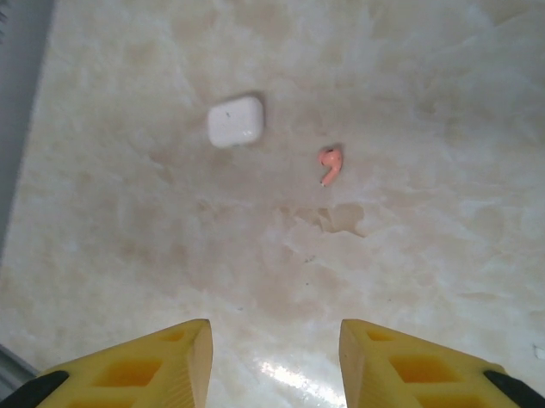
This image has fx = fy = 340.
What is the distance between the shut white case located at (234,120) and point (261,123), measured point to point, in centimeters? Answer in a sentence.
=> I'd say 2.5 centimeters.
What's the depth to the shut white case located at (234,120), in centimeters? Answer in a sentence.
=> The shut white case located at (234,120) sits about 32.1 centimeters away.
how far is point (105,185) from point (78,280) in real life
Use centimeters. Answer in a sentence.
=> That's roughly 12.7 centimeters.
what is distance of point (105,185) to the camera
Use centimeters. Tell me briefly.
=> Around 42.7 centimeters.
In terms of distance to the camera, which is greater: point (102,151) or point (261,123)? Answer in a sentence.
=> Point (102,151) is the more distant one.
